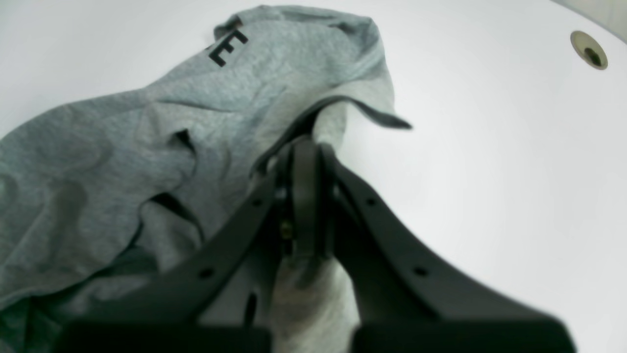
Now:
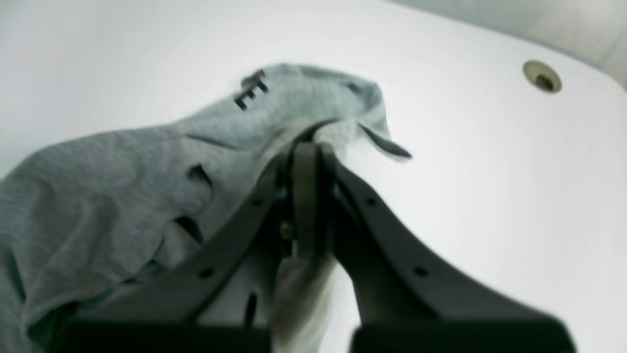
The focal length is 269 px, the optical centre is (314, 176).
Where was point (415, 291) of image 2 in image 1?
on the gripper
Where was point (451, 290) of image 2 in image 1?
on the gripper
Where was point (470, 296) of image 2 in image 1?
on the gripper
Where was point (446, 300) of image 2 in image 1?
on the gripper
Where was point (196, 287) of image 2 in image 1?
on the gripper
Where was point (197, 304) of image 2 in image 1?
on the gripper
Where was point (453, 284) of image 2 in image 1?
on the gripper
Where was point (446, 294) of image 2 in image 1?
on the gripper
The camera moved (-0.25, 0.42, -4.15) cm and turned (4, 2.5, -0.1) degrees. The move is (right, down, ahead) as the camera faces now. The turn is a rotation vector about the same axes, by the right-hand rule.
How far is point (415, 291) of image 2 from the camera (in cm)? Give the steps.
Match in image 1: it moves with the camera, so can't triangulate
Estimated depth ≈ 5.3 cm
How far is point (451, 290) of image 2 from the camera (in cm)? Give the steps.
Match in image 1: it moves with the camera, so can't triangulate
Estimated depth ≈ 5.4 cm
